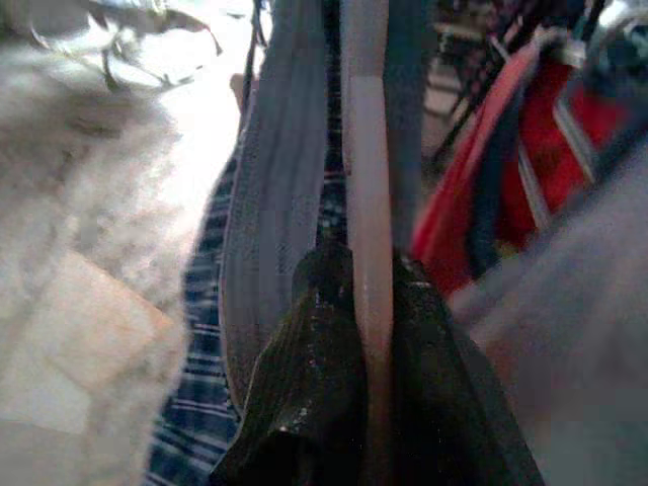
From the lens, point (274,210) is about 12.6 cm away.
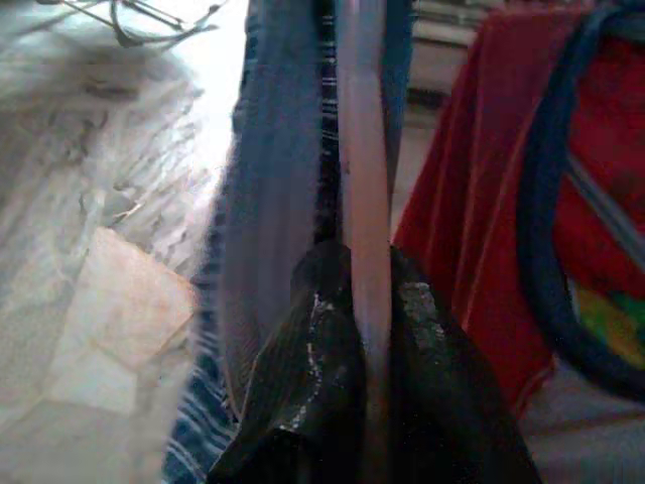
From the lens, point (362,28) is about 9.0 cm away.
